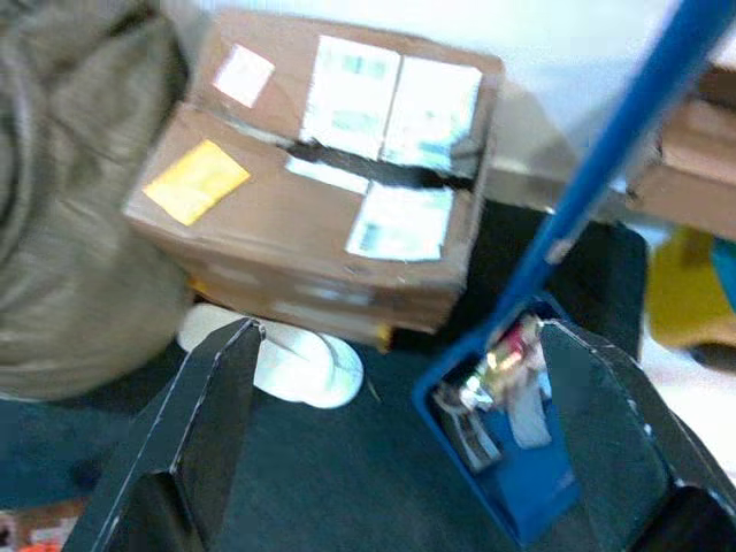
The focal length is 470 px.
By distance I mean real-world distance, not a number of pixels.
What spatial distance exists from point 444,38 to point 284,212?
0.967 feet

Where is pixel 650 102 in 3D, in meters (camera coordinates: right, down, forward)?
(0.115, -0.072, 0.190)

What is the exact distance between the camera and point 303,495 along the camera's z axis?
70.9 cm

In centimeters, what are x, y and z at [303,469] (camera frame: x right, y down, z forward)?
(-10.8, 30.4, 72.3)

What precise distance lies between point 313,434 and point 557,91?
0.61 meters

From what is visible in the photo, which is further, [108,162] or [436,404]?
[436,404]

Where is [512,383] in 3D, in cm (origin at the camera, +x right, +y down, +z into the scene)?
(21.2, 16.4, 70.1)

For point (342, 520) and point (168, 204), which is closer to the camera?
point (168, 204)

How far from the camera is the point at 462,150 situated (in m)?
0.59

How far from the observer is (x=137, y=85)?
55.3 centimetres

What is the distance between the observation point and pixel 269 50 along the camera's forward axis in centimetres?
60.5

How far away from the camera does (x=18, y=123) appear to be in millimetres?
461

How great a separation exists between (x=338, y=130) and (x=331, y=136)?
0.039 feet

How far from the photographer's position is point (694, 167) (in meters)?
0.45

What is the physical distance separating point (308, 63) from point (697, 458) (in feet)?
2.05

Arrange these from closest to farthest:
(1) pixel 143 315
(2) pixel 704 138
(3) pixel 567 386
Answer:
1. (3) pixel 567 386
2. (2) pixel 704 138
3. (1) pixel 143 315

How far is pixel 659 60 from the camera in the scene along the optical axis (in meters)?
0.17

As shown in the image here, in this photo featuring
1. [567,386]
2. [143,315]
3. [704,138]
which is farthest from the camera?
[143,315]

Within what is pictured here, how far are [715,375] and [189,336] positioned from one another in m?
0.84

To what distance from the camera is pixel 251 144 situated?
0.57 meters

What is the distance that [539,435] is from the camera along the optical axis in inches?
27.34

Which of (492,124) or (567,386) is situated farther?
(492,124)

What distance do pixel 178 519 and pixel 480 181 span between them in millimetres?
555
